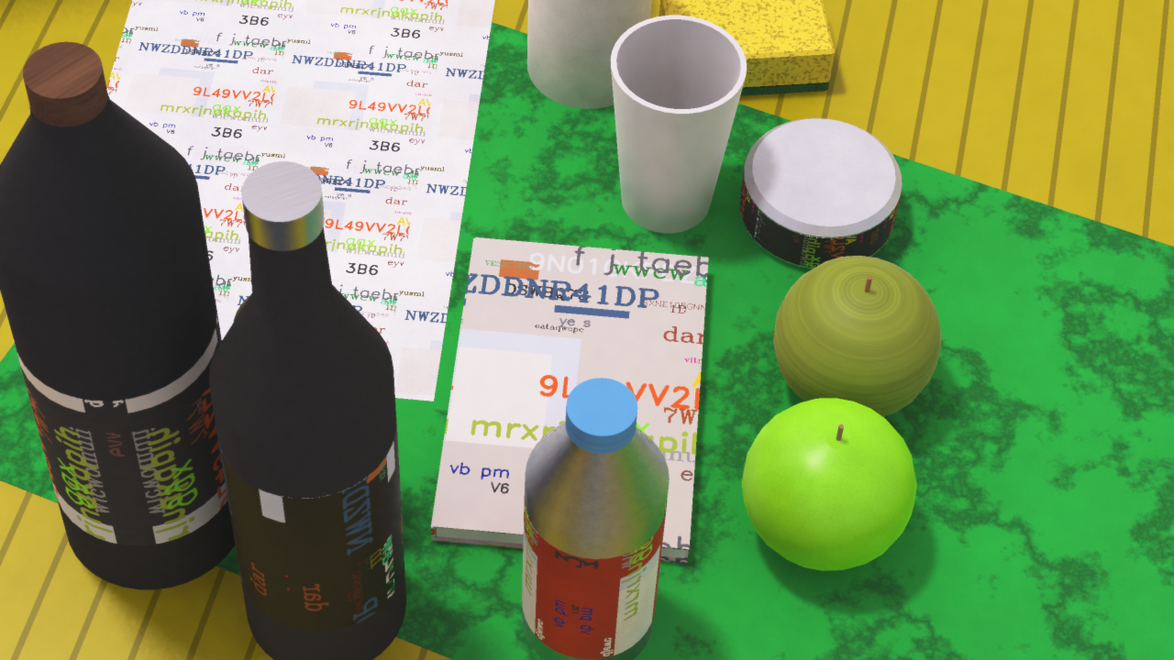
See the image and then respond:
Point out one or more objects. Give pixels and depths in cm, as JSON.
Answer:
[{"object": "bottle", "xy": [308, 440], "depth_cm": 92.3}]

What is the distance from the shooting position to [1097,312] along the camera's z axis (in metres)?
1.220

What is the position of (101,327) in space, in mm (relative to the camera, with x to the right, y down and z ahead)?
(-198, -1, 934)

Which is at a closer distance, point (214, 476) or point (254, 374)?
point (254, 374)

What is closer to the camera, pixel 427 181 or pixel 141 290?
pixel 141 290

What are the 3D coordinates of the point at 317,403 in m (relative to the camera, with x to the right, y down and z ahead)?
(-0.108, 0.030, 0.916)

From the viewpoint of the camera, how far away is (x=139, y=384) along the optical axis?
3.182ft

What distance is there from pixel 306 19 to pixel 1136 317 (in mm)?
501

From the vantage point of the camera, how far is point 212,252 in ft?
4.016

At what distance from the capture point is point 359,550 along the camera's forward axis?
99.8 cm

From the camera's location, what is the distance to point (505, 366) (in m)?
1.169

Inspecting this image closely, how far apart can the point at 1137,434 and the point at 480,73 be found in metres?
0.420

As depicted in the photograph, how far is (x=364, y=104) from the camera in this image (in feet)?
4.242

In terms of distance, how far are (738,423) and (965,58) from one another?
30.0 cm

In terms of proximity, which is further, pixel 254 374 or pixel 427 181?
pixel 427 181

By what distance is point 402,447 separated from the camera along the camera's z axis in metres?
1.152

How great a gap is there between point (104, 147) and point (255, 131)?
387 mm

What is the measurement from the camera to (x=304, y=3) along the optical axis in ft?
4.398
